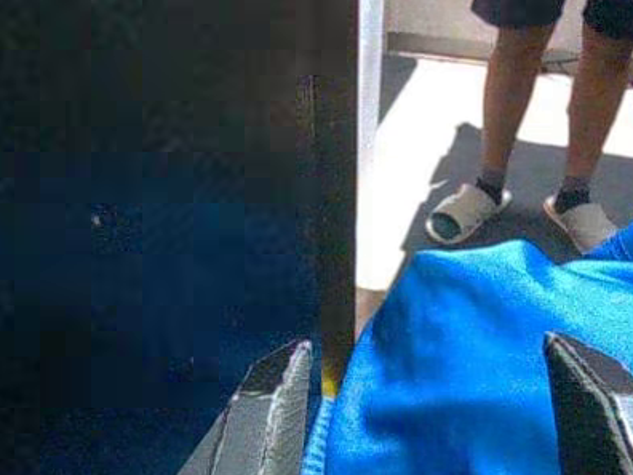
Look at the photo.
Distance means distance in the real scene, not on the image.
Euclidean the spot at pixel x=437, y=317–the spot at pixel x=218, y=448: 0.147 m
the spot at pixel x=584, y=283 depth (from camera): 0.192 m
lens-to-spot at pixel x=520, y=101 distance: 1.266 m
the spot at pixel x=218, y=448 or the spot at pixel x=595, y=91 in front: The spot at pixel x=218, y=448
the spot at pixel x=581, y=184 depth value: 1.349 m
